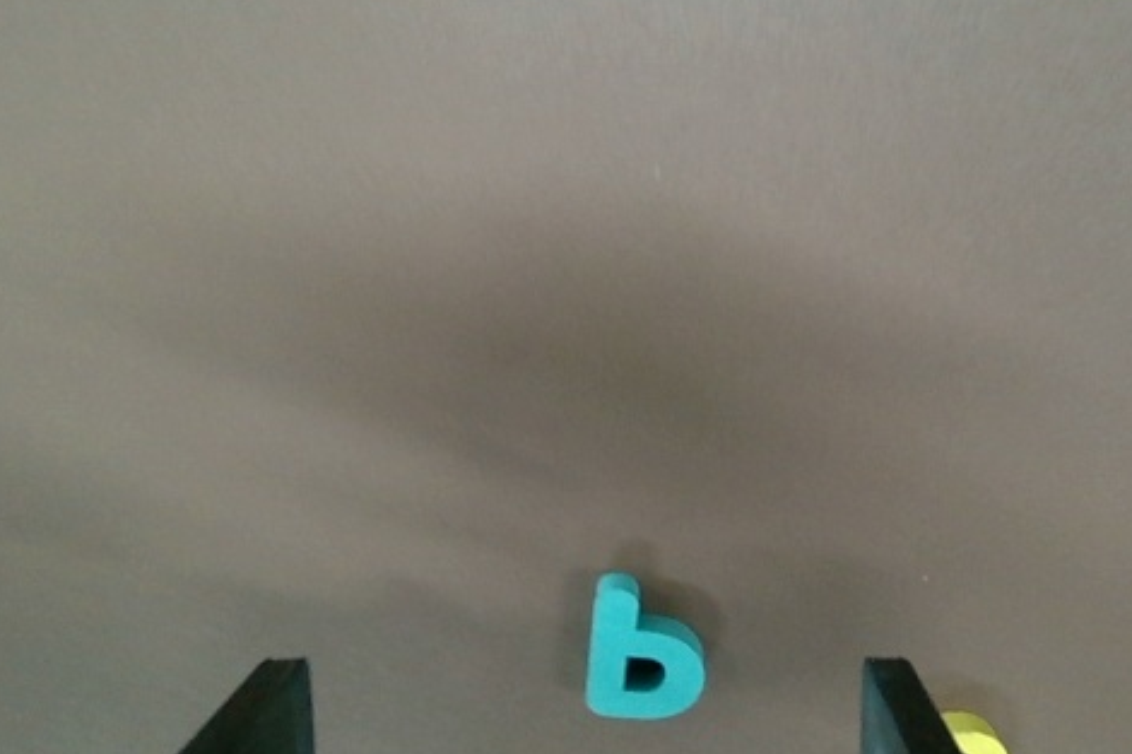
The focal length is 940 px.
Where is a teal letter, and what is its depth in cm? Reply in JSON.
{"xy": [644, 658], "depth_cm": 21.0}
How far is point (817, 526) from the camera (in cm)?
20.1
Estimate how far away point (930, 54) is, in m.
0.18
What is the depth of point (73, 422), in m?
0.19
